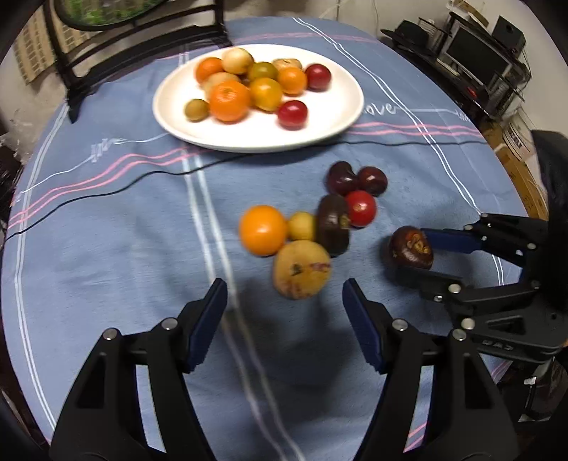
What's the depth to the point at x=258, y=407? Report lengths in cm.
Around 11cm.

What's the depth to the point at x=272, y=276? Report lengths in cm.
Around 16cm.

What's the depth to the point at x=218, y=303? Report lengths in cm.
Around 10cm.

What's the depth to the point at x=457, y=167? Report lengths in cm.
Around 23cm.

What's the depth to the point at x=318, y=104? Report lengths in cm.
Around 24cm.

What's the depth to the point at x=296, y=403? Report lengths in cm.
Around 12cm.

